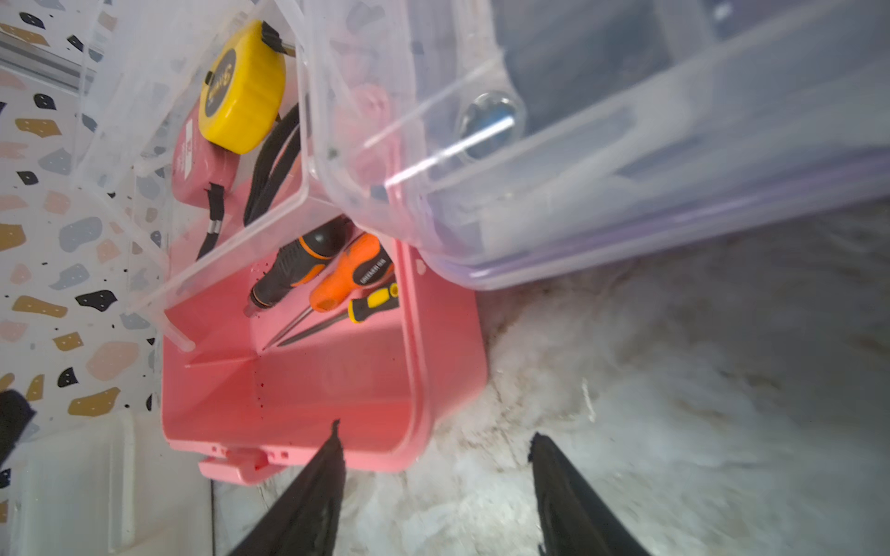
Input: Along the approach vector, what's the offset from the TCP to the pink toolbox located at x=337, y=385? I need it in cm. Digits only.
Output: 11.9
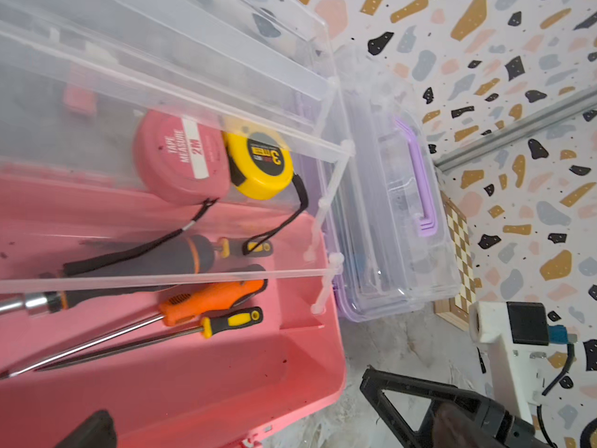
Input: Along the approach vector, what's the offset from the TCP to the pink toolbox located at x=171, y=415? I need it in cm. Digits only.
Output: 10.0
